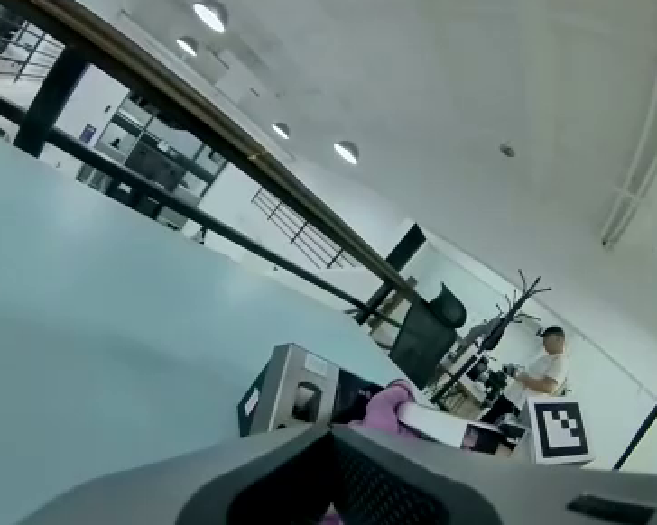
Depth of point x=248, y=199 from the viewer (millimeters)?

approx. 6924 mm

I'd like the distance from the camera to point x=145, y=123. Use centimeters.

approx. 524.4 cm

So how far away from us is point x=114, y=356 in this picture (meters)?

approx. 0.202 m

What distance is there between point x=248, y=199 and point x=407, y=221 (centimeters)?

approx. 412.6 cm

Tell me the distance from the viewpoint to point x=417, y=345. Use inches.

approx. 57.0 in

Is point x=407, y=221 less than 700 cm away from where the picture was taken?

yes

